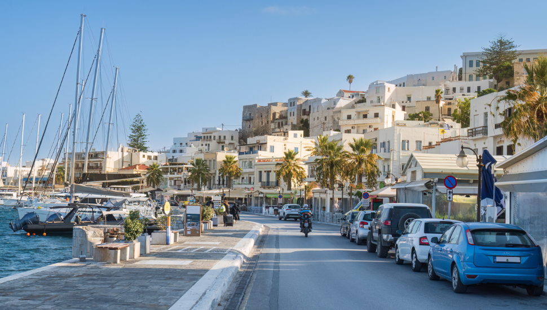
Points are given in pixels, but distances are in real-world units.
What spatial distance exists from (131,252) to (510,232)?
32.4 ft

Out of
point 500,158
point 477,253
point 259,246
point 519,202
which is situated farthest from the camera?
point 500,158

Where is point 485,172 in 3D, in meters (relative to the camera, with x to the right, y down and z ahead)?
(8.77, 0.74, 21.16)

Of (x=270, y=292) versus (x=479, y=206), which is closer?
(x=270, y=292)

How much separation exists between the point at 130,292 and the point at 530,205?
1213cm

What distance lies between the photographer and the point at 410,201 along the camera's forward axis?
32844 mm

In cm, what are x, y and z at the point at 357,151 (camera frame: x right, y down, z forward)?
(911, -40, 5519)

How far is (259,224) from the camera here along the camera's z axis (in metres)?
39.9

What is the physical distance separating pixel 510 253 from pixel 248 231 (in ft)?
70.2

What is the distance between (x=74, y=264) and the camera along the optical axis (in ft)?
43.2

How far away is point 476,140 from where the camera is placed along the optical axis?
53.9 metres

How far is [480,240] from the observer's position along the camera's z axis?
1086 centimetres

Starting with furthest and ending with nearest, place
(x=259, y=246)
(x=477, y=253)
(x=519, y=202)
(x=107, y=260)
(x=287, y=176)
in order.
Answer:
(x=287, y=176) > (x=259, y=246) > (x=519, y=202) > (x=107, y=260) > (x=477, y=253)

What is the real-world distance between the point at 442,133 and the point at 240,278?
6202 cm

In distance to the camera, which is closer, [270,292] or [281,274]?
[270,292]

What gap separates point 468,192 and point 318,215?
2953 centimetres

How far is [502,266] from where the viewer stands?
34.6 ft

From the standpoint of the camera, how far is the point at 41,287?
9.59 metres

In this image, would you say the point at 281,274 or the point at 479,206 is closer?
the point at 281,274

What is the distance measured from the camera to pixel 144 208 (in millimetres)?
51812

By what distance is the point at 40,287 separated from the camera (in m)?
9.58

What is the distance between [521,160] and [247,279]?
10.2m

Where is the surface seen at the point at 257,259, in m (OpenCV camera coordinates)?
(-0.54, 3.62, 17.66)
